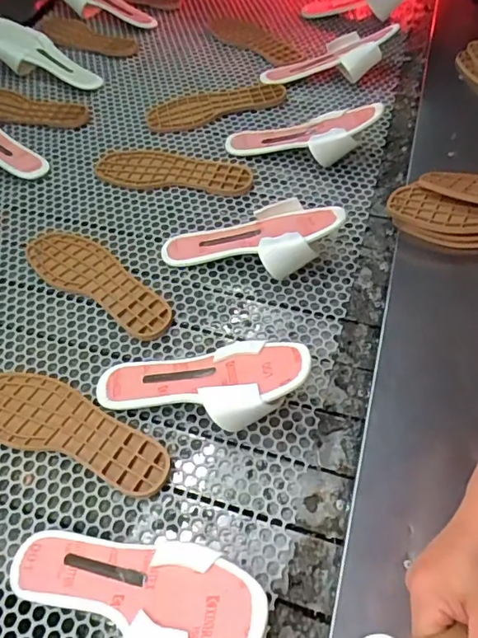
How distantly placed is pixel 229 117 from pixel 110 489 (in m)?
0.663

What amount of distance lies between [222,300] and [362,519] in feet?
1.053

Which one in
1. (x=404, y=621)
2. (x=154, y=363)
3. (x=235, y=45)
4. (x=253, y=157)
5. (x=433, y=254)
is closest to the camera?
(x=404, y=621)

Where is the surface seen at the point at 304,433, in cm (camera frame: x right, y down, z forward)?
(7.3, 12.7, 55.2)

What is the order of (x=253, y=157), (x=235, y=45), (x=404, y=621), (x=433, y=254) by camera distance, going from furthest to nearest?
(x=235, y=45) → (x=253, y=157) → (x=433, y=254) → (x=404, y=621)

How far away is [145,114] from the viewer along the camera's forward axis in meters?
0.914

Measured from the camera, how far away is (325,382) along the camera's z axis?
58.7cm

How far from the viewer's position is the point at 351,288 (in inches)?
26.19

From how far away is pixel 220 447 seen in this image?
0.550 metres

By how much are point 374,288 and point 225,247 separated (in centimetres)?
20.9

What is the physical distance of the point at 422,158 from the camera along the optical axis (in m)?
0.768

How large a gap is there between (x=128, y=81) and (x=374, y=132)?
1.611 feet

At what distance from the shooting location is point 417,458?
51.1 cm

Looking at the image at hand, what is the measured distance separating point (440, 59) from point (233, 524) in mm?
873

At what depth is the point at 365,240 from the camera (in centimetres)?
71.4

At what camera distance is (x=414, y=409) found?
1.785 ft

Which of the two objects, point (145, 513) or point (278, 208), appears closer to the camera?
point (145, 513)

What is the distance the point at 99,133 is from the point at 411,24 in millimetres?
701

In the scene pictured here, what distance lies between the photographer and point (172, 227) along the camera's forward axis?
0.751m

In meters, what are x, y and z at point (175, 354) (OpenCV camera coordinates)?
(-0.079, 0.044, 0.623)

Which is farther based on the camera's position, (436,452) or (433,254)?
(433,254)

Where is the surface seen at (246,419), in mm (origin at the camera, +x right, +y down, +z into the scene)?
(8, 104, 518)

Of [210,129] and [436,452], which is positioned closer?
[436,452]
